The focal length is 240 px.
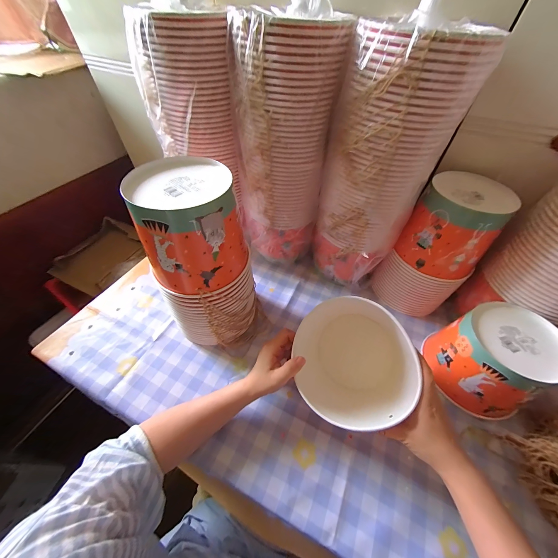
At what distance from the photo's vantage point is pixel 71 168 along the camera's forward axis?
3.158 feet

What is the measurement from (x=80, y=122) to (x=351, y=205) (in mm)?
1162

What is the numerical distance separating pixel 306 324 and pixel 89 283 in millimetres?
1005

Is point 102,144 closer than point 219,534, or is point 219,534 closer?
point 219,534

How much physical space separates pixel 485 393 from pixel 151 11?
741 millimetres

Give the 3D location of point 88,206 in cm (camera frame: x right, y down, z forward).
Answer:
(-74.3, -28.2, 91.6)

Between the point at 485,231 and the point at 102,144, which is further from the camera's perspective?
the point at 102,144

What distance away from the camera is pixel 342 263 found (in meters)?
0.509

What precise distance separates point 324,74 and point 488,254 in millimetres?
429

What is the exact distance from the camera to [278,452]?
0.368 metres

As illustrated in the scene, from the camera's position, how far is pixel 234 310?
41.1cm

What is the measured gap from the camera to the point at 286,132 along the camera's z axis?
14.44 inches

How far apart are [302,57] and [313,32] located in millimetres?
25

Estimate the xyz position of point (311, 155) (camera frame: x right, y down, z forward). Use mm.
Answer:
(56, -214, 407)

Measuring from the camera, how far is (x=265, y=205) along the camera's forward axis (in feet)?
1.527

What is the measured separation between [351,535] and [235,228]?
0.442 metres

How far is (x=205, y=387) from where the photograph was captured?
42.3 centimetres

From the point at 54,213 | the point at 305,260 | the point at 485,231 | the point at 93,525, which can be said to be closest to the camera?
the point at 93,525

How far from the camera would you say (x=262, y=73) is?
0.318m

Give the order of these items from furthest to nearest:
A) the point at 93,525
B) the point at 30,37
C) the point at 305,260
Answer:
the point at 30,37 > the point at 305,260 > the point at 93,525

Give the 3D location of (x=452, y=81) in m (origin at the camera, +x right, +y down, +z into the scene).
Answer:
(0.192, -0.219, 0.260)

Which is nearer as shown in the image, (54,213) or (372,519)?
(372,519)

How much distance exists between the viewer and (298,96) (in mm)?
335
